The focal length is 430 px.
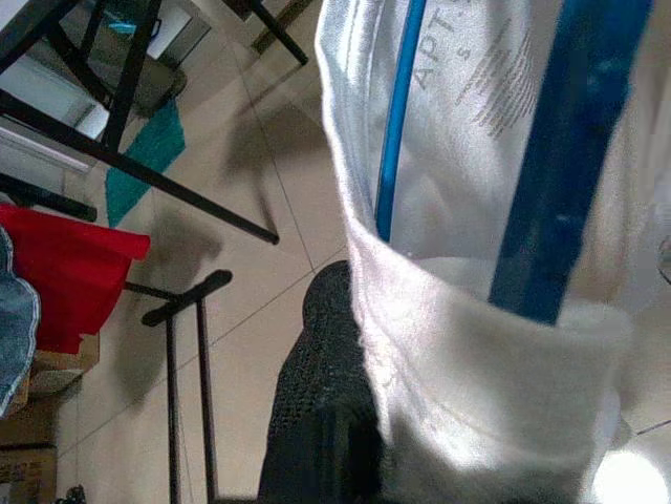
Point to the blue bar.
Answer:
(550, 189)

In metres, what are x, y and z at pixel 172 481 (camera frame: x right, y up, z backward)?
(-0.419, -0.569, -1.044)

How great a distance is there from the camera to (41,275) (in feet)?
2.796

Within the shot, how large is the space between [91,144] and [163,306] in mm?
635

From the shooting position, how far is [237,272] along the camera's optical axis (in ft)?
3.722

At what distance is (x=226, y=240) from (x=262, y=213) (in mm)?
141

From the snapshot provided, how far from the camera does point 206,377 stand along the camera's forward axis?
1087 mm

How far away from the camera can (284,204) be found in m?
1.105

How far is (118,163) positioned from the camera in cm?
74.9

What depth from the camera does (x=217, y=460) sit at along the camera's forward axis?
1.006 metres

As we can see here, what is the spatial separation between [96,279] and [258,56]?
85.6cm

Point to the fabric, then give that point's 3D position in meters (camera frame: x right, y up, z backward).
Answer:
[462,345], at (0.021, -0.016, -0.073)

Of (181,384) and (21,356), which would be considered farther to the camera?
(181,384)

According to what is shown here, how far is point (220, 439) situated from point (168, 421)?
0.197m

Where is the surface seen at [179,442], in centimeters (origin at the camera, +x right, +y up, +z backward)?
(-41.9, -49.4, -109.2)

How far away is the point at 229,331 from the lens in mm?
1097

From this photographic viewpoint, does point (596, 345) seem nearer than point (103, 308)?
Yes

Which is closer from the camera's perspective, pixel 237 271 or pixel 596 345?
pixel 596 345

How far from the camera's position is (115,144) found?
0.737 m
